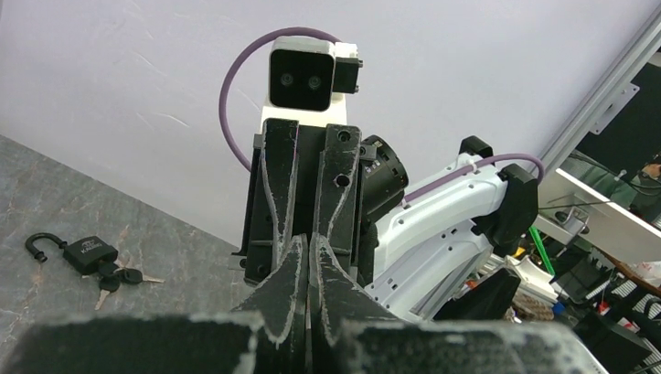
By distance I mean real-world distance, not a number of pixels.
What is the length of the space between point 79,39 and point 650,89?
110.8 centimetres

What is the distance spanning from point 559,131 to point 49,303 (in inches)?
34.45

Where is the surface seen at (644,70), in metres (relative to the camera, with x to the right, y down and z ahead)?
(0.633, -0.234, 0.823)

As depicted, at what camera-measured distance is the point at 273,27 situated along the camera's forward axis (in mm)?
688

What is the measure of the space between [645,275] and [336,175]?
11.128ft

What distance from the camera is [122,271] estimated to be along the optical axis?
57.9cm

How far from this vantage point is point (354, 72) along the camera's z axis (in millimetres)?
260

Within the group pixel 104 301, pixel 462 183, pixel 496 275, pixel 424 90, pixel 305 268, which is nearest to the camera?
pixel 305 268

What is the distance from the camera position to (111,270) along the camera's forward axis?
0.562m

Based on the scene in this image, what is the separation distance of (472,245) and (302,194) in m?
0.331

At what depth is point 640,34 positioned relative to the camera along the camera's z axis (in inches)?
27.11

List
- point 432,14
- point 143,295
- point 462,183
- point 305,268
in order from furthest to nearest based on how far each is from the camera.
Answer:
point 432,14 > point 143,295 > point 462,183 > point 305,268

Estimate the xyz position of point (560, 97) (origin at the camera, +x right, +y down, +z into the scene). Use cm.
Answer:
(41.8, -16.3, 73.5)

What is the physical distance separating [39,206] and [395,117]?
62.6 cm

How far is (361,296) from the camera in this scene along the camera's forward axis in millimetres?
88

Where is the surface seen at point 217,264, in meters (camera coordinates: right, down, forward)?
(-0.208, 0.142, 0.715)

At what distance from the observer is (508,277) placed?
829mm

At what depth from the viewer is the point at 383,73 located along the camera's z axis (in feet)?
2.355

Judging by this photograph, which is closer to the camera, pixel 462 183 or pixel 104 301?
pixel 462 183

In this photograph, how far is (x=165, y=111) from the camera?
0.743 metres

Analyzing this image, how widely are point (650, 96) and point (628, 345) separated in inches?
105.10

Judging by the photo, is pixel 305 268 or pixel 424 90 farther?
pixel 424 90

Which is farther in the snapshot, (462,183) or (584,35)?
(584,35)
